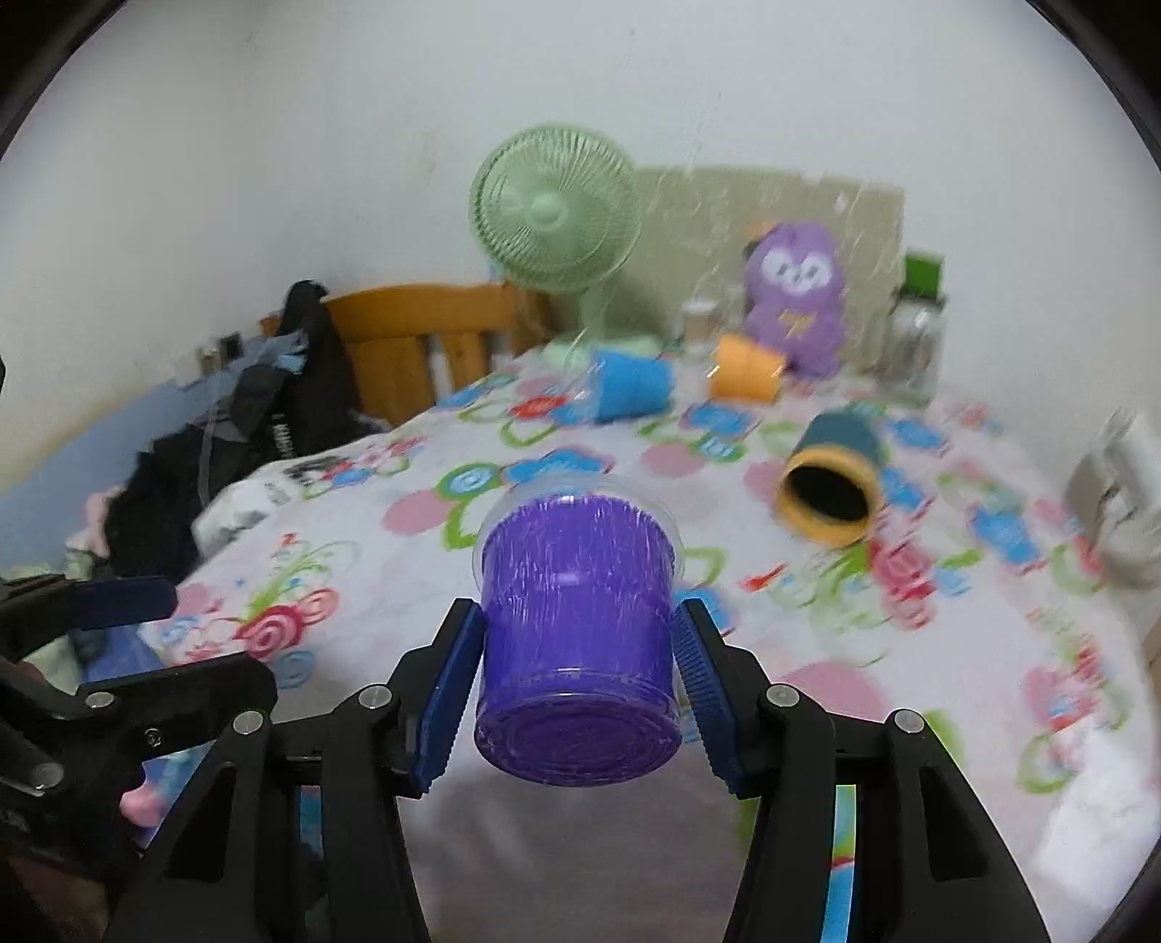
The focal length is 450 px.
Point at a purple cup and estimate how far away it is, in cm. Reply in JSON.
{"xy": [578, 561], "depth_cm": 11.9}
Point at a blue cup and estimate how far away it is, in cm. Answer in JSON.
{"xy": [630, 387], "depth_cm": 39.5}
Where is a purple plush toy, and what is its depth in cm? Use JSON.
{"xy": [796, 283], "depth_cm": 47.1}
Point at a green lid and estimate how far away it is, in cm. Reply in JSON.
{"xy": [925, 270], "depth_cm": 34.6}
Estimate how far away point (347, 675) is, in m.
0.193
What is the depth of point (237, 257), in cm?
98.7
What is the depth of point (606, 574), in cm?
11.6
